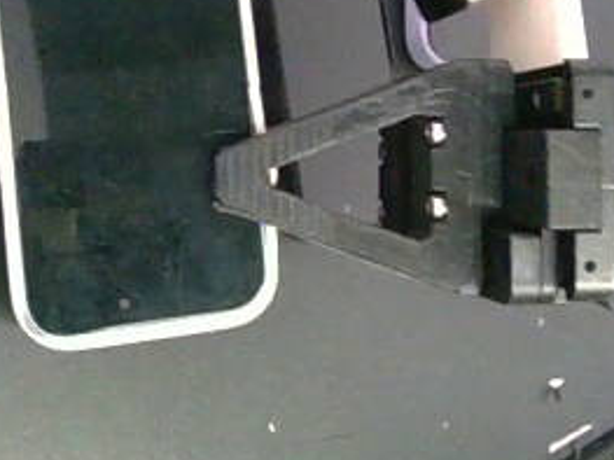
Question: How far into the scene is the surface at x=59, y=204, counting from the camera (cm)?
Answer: 25.1 centimeters

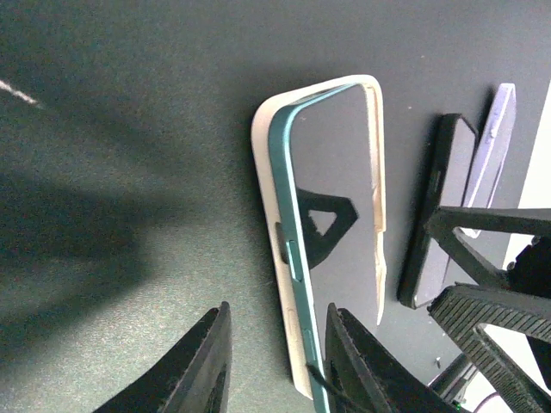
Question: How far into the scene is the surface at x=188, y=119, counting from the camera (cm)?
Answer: 10.1 centimeters

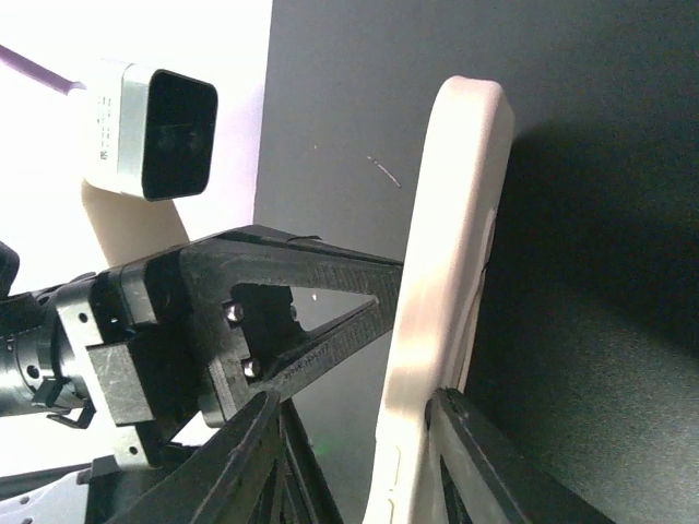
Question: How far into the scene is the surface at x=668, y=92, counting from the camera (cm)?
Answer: 9.8 centimeters

